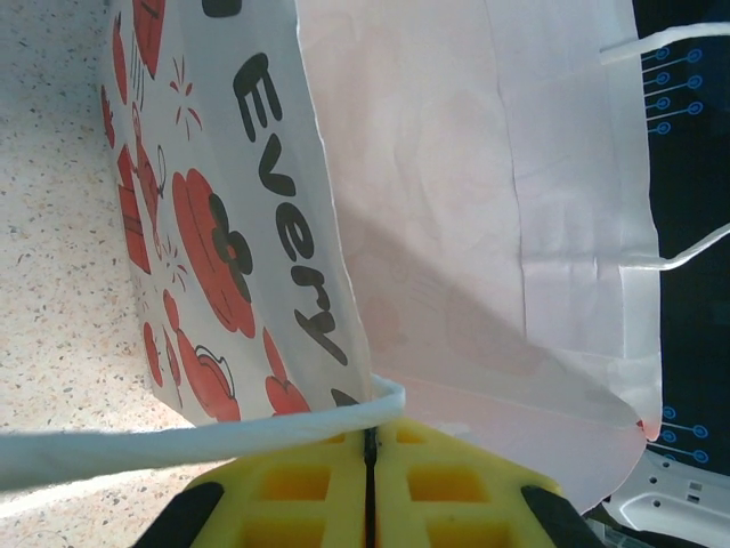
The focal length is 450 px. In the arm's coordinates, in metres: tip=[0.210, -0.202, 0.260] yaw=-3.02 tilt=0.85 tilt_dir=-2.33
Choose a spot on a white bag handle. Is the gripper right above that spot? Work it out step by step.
White bag handle: pixel (619, 51)
Going straight down, the gripper lands at: (270, 395)
Offset right in the image: about 0.113 m
Offset up in the image: about 0.117 m
Image right, in the arm's axes = (cos(yaw), sin(yaw)) = (cos(-3.02), sin(-3.02)) = (-0.993, -0.121)
Image up, in the arm's axes = (-sin(yaw), cos(yaw)) = (0.121, -0.993)
Move = offset right * image right + offset up * image up = 0.113 * (-0.993, -0.121) + 0.117 * (0.121, -0.993) = (-0.098, -0.130) m
New position = tip + move = (0.210, -0.202) + (-0.098, -0.130) = (0.112, -0.332) m
Length of the move = sqrt((-0.098)^2 + (-0.130)^2) = 0.163 m
Lined up (within 0.02 m)? 0.163 >= 0.02, so no
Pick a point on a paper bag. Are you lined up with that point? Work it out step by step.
Paper bag: pixel (419, 103)
Going straight down, the gripper lands at: (270, 395)
Offset right in the image: about 0.103 m
Offset up in the image: about 0.123 m
Image right, in the arm's axes = (cos(yaw), sin(yaw)) = (cos(-3.02), sin(-3.02)) = (-0.993, -0.121)
Image up, in the arm's axes = (-sin(yaw), cos(yaw)) = (0.121, -0.993)
Move = offset right * image right + offset up * image up = 0.103 * (-0.993, -0.121) + 0.123 * (0.121, -0.993) = (-0.087, -0.135) m
New position = tip + move = (0.210, -0.202) + (-0.087, -0.135) = (0.123, -0.337) m
Length of the move = sqrt((-0.087)^2 + (-0.135)^2) = 0.161 m
Lined up (within 0.02 m)? 0.161 >= 0.02, so no
